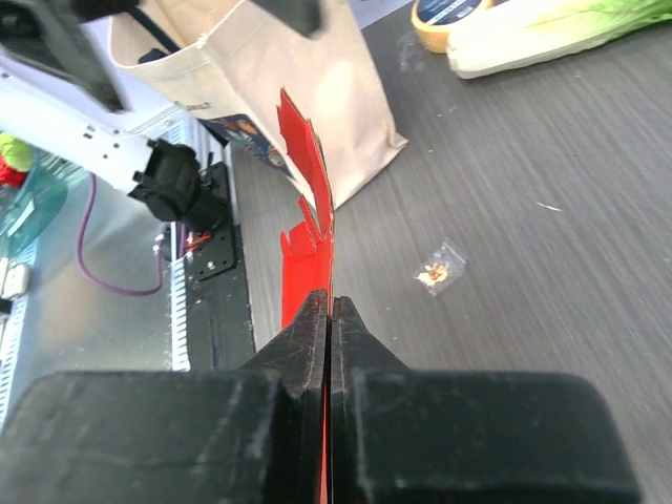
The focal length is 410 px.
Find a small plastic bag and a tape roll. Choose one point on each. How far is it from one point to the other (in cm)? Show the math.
Small plastic bag: at (446, 263), depth ≈ 45.4 cm
Tape roll: at (433, 16), depth ≈ 55.7 cm
Gap across the image ≈ 33.4 cm
Depth gap = 55.7 - 45.4 = 10.3 cm
Distance = √(gap across the image² + depth gap²) = √(33.4² + 10.3²) = 35.0 cm
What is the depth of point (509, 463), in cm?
3.0
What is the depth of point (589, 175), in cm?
42.7
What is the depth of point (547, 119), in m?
0.472
